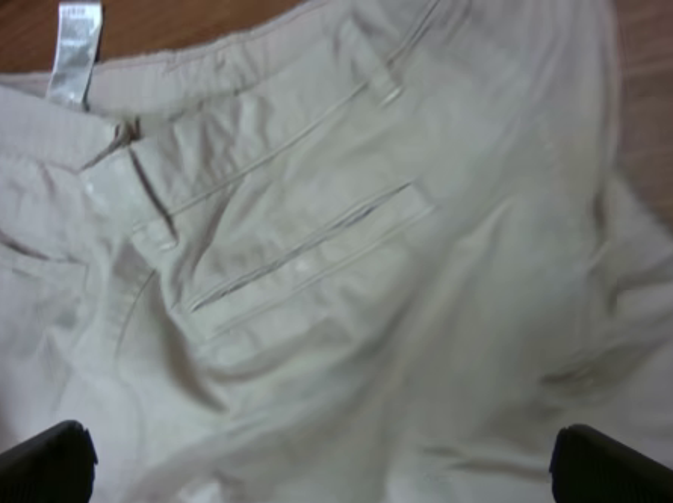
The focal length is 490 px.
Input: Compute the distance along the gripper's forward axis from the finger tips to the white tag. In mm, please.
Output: 300mm
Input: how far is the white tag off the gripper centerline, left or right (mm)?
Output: 169mm to the left
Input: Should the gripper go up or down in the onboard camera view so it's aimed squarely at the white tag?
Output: up
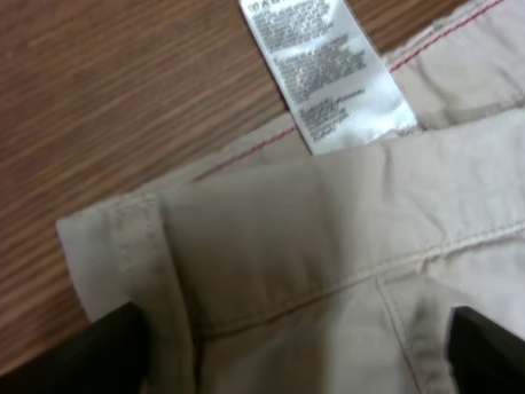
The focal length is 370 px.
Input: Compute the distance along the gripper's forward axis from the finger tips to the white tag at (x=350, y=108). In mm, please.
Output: 59mm
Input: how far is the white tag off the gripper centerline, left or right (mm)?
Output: 17mm to the right
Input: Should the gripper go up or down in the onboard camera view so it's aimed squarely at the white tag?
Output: up
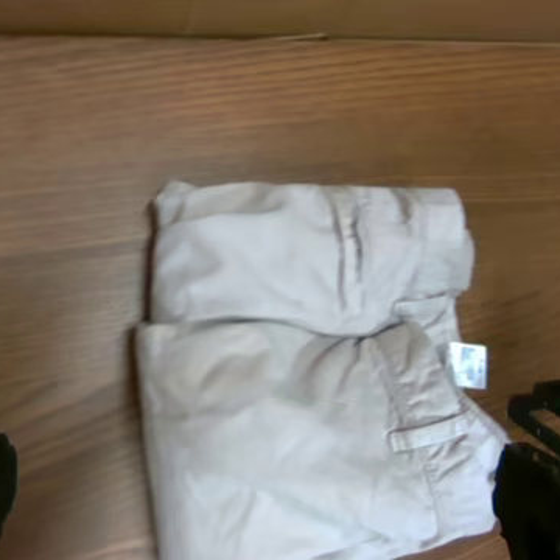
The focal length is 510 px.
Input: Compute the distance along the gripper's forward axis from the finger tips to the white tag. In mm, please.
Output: 310mm
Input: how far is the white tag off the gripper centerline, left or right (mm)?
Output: 190mm to the right
